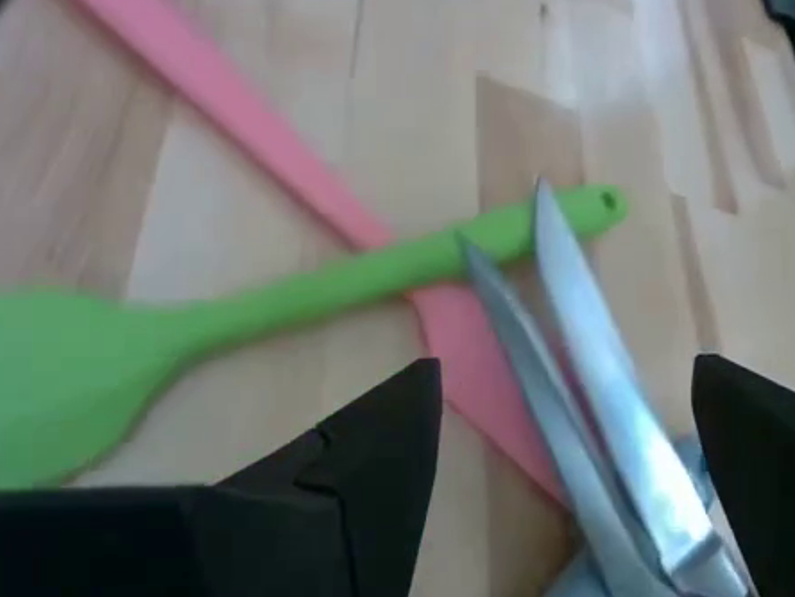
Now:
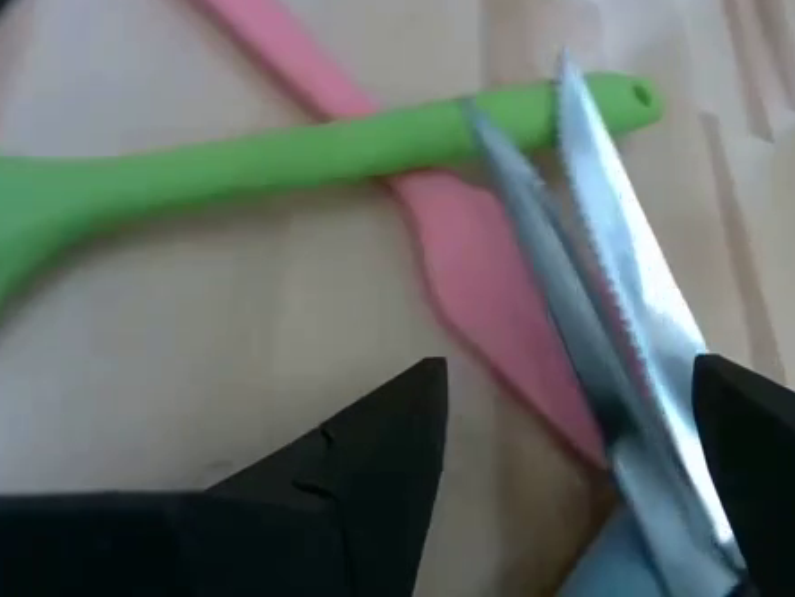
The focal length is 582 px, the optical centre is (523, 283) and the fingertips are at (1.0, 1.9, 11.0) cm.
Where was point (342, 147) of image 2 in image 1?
[367, 276]
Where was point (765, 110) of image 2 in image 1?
[733, 186]
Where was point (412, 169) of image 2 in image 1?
[421, 285]
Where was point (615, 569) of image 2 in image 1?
[577, 593]
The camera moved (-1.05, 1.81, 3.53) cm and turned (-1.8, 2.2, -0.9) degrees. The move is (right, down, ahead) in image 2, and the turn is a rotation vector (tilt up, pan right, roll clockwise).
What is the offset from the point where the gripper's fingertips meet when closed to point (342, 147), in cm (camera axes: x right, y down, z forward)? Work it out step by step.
Same point in image 1: (367, 276)
Lens distortion: small
With the camera's turn undone = (367, 276) rotated by (1.8, -2.2, 0.9) degrees = (343, 255)
Disparity in y = 255 - 147 = 108 px
Pixels from centre = 255 - 283 = -28 px
Depth = (focal length · move down - pixels from centre · move ahead) / disparity = (582 · 1.81 - (-28) · 3.53) / 108 = (1053.42 - (-98.84)) / 108 = 1152.26 / 108 = 10.7 cm
Right of the camera = (x - centre x) · depth / focal length = (342 - 523) · 10.7 / 582 = -3.3 cm
Down from the camera = (y - centre y) · depth / focal length = (147 - 283) · 10.7 / 582 = -2.5 cm
From the fingertips = (right, down, depth) - fingertips = (-3.3, -2.5, 10.7) - (1.0, 1.9, 11.0) = (-4.3, -4.4, -0.3) cm
Between the fingers? no
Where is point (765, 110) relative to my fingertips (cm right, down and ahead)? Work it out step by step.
Same point in image 1: (733, 186)
Lens distortion: small
With the camera's turn undone = (733, 186) rotated by (1.8, -2.2, 0.9) degrees = (711, 172)
Disparity in y = 172 - 110 = 62 px
Pixels from centre = 172 - 283 = -111 px
Depth = (focal length · move down - pixels from centre · move ahead) / disparity = (582 · 1.81 - (-111) · 3.53) / 62 = (1053.42 - (-391.83)) / 62 = 1445.25 / 62 = 23.3 cm
Right of the camera = (x - centre x) · depth / focal length = (765 - 523) · 23.3 / 582 = 9.7 cm
Down from the camera = (y - centre y) · depth / focal length = (110 - 283) · 23.3 / 582 = -6.9 cm
From the fingertips = (right, down, depth) - fingertips = (9.7, -6.9, 23.3) - (1.0, 1.9, 11.0) = (8.7, -8.8, 12.3) cm
Between the fingers? no
